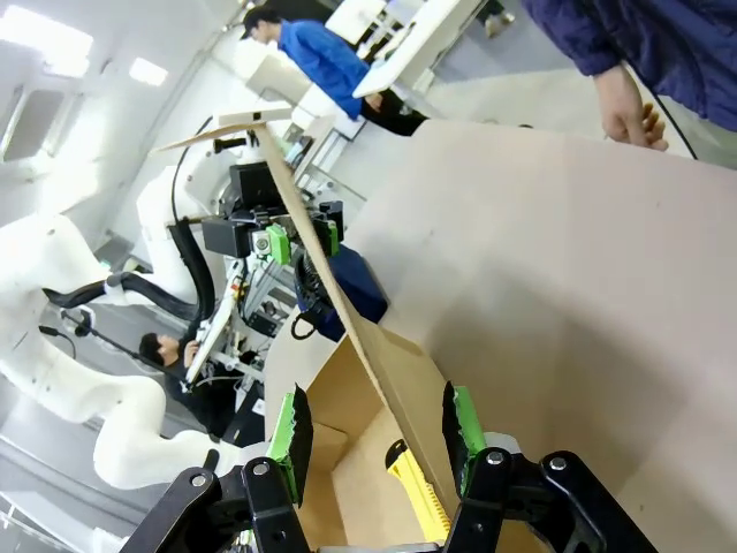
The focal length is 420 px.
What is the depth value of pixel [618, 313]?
0.24 m

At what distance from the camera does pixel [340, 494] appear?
0.40 m

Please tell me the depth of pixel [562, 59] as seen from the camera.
2.10 m

